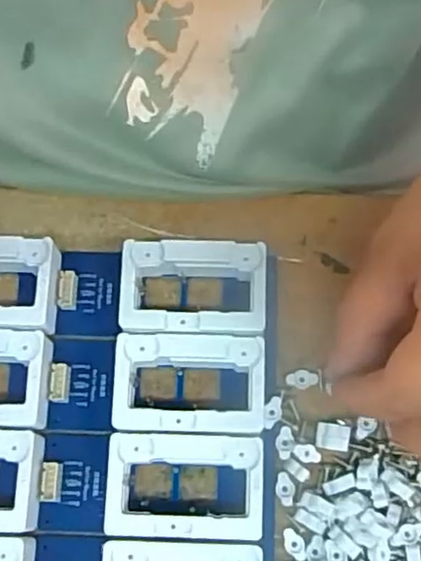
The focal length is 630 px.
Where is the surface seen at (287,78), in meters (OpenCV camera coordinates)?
(0.031, -0.079, 0.264)

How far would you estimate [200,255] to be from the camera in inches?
10.63

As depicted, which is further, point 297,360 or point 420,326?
point 297,360

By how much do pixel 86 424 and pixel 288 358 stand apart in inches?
3.60

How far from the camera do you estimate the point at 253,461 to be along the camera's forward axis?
0.783 feet

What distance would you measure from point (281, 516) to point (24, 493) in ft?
0.336

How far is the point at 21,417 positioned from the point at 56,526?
0.047 meters

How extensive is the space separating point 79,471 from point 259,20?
19.0cm

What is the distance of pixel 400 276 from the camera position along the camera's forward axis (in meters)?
0.221

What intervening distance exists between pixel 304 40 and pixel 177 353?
0.131 meters

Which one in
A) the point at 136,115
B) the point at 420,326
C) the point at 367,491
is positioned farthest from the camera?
the point at 136,115

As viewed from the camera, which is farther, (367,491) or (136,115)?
(136,115)

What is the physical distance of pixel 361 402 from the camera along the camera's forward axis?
22.4 centimetres

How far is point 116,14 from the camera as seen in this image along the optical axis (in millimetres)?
251

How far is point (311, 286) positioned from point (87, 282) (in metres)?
0.100

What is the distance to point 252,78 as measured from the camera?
0.862 ft

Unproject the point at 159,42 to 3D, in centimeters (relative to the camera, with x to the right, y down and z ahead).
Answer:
(-1.9, -9.0, 25.6)

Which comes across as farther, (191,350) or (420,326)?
(191,350)

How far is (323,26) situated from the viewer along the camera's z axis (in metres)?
0.252

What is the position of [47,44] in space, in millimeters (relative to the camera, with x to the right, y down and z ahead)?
(-63, -90, 259)

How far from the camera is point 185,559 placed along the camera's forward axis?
22.8cm

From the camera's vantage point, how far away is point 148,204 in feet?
0.978

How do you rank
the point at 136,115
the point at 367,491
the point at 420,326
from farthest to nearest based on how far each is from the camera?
the point at 136,115 → the point at 367,491 → the point at 420,326
